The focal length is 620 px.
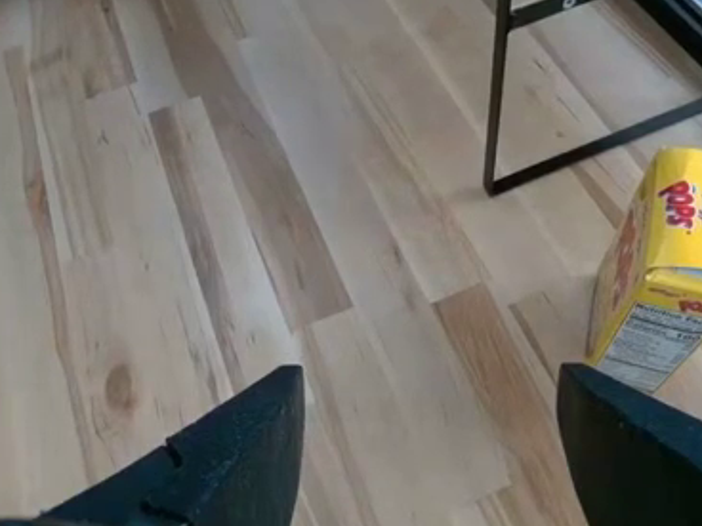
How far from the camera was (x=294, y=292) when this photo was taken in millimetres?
409

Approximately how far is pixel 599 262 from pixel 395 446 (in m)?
0.178

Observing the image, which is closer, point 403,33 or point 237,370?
point 237,370

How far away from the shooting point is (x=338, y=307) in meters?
0.399

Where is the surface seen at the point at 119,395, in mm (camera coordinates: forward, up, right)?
(386, -82, -143)

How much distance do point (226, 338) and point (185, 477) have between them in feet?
1.106

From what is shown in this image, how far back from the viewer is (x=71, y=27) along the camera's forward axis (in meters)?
0.577

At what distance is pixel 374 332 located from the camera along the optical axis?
0.387 meters

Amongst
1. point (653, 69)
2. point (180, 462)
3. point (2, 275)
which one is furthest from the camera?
point (653, 69)

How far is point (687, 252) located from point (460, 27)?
33.6cm

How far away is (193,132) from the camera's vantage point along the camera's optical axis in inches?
19.40

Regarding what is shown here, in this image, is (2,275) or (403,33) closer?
(2,275)

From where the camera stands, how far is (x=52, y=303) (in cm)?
42.6

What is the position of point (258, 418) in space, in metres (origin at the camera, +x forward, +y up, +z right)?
(0.083, -0.021, -0.012)

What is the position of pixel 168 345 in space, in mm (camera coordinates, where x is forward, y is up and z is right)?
(400, -53, -116)

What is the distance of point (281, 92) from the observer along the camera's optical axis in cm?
50.4

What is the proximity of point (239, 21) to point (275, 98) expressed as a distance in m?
0.104

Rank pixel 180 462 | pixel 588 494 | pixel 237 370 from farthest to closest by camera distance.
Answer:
pixel 237 370
pixel 588 494
pixel 180 462

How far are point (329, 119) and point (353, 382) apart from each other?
0.706 feet

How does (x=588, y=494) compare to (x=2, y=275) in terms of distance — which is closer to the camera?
(x=588, y=494)

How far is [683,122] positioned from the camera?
1.453 ft

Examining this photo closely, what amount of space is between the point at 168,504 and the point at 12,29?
64.4cm

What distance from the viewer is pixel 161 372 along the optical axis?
1.282 feet
